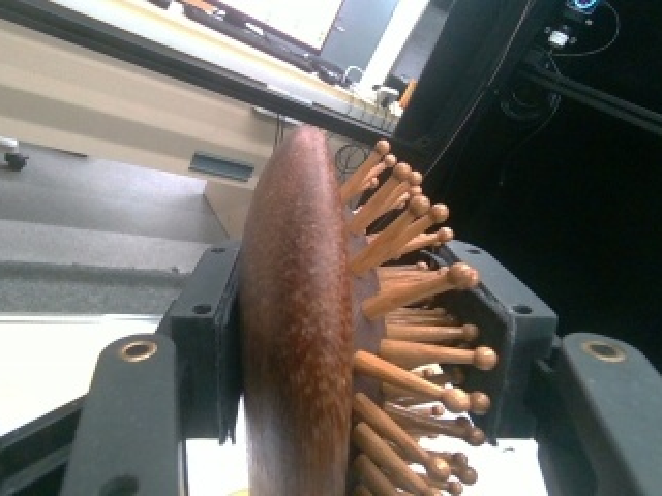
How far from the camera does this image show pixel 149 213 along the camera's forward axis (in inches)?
66.45

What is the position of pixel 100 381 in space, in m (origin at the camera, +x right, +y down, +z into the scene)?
(-0.036, 0.021, 0.066)

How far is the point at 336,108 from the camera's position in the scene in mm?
1457

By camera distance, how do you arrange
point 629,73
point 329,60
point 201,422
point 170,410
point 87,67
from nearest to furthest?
point 170,410 < point 201,422 < point 87,67 < point 629,73 < point 329,60

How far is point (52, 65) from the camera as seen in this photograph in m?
1.02

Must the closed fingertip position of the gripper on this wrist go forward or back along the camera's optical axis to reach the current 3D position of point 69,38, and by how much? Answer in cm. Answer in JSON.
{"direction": "forward", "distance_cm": 63.3}

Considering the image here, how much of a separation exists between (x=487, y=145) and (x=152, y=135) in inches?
38.46

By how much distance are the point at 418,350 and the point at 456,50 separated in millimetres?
1282

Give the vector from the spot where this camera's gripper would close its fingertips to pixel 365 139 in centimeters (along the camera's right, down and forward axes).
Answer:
(8.7, -29.6, 109.0)

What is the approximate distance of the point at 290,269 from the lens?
79 millimetres

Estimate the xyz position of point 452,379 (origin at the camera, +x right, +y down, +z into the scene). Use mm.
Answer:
(25, 28, 96)

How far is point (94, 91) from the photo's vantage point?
110.3 cm

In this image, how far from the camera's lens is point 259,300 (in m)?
0.08

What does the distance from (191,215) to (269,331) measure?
6.064ft

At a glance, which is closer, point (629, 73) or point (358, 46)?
point (629, 73)

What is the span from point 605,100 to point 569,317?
1.790 feet

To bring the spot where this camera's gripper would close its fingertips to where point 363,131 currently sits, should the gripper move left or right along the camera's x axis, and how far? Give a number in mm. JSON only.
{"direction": "right", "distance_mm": 80}

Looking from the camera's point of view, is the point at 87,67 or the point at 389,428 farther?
the point at 87,67

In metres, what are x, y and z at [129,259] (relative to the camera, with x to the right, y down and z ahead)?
(-0.657, 0.037, 1.410)

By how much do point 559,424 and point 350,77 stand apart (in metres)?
1.66

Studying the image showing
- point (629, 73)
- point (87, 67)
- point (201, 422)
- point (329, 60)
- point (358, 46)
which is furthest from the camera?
point (358, 46)

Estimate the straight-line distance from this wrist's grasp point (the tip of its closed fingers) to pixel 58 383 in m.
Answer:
0.27

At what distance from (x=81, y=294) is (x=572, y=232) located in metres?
1.34

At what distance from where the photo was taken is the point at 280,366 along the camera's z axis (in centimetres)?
7.5

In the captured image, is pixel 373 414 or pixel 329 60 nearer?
pixel 373 414

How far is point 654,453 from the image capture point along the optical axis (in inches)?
2.33

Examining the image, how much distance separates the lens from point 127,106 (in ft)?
3.82
